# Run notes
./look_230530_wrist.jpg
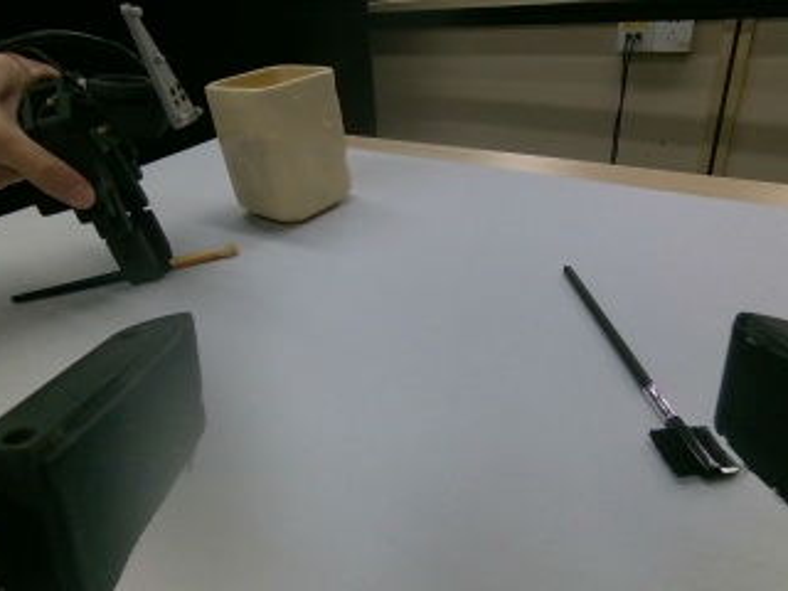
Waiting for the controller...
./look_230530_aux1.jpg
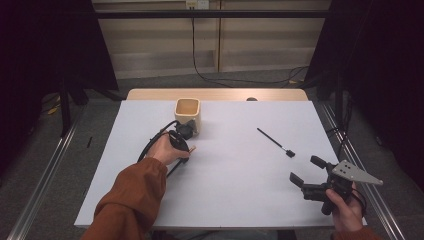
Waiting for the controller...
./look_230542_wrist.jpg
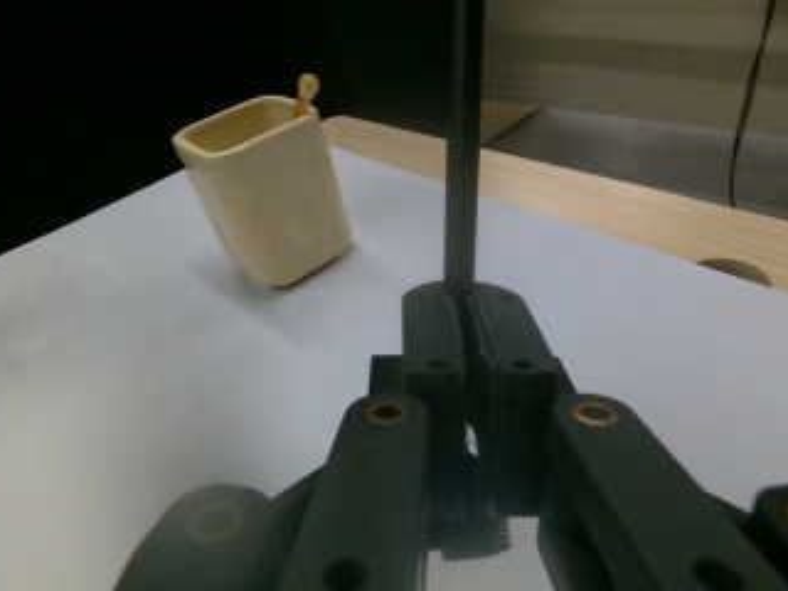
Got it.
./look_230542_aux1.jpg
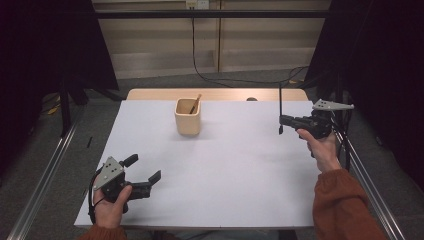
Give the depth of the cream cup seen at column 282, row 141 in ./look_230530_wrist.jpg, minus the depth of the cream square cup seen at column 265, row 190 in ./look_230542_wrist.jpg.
6.3 centimetres
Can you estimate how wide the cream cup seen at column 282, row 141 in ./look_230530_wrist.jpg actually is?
Roughly 10.0 centimetres
